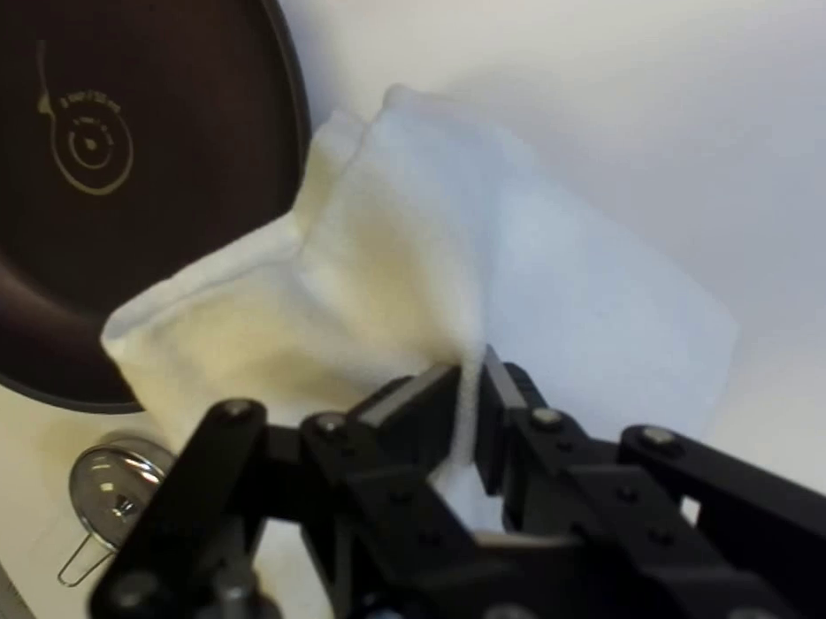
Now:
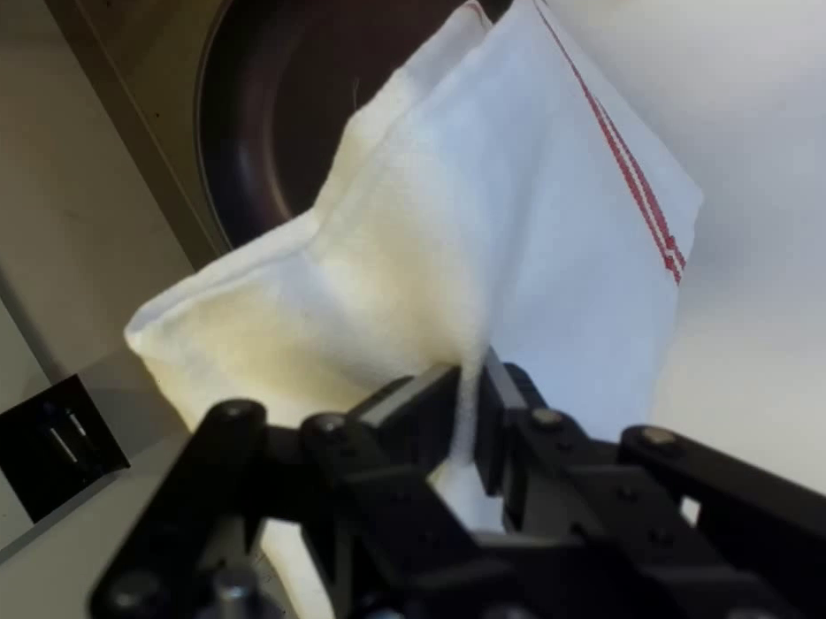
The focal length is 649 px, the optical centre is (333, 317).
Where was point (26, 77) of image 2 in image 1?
out of view
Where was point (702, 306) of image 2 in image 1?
hidden
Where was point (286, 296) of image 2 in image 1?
moved
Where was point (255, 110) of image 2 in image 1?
out of view
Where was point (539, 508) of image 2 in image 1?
on the gripper
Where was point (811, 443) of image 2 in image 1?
hidden
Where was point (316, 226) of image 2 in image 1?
moved
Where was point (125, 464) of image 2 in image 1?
out of view
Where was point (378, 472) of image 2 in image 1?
on the gripper
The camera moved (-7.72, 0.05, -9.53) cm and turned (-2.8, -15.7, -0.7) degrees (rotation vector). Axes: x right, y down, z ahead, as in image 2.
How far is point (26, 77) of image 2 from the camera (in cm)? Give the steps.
Same point in image 1: out of view, so can't triangulate
Estimated depth ≈ 154.1 cm
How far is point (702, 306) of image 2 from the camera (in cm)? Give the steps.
Same point in image 1: hidden, so can't triangulate
Estimated depth ≈ 42.9 cm
